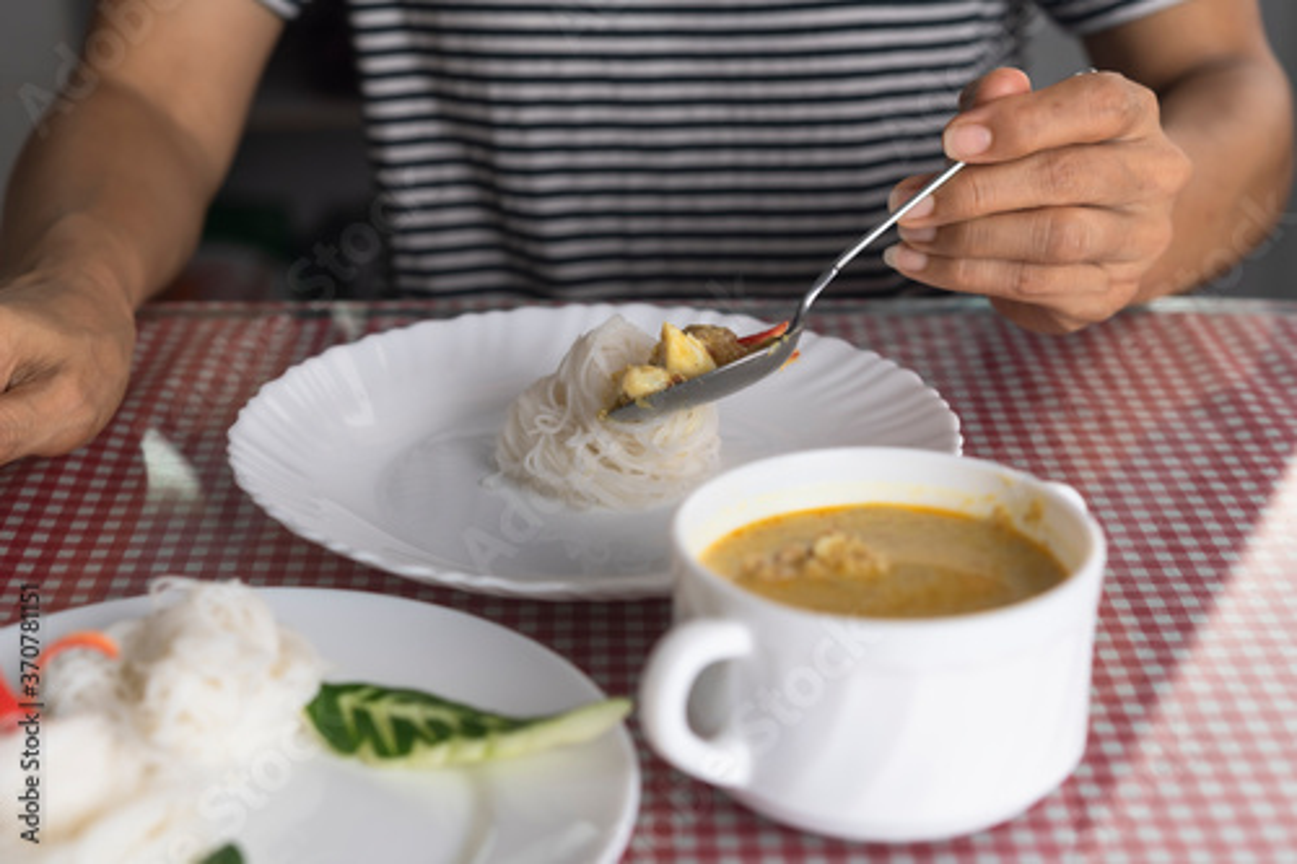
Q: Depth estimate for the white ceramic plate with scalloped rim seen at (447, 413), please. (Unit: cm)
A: Approximately 79.2 cm
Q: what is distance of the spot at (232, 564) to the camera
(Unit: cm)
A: Approximately 69.5 cm
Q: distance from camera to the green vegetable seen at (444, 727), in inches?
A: Approximately 22.2 in
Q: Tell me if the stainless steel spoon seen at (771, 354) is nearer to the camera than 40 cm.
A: No
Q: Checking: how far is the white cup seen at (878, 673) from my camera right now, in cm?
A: Approximately 52.6 cm
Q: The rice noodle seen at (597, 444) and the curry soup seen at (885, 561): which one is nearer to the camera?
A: The curry soup
